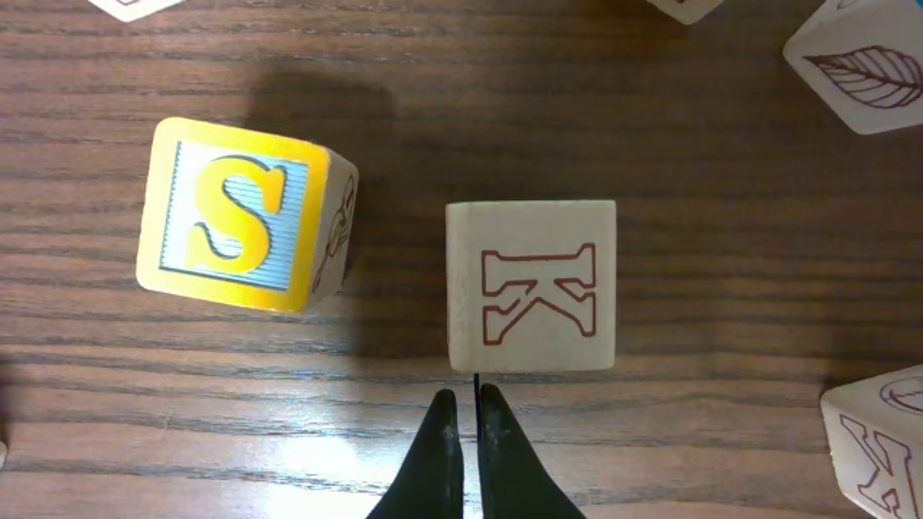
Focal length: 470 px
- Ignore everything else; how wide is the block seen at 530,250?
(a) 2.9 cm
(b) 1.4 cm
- a
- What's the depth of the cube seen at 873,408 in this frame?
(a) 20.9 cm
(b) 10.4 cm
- b
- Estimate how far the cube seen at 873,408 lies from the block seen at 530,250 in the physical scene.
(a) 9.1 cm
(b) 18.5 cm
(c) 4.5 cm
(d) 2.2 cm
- a
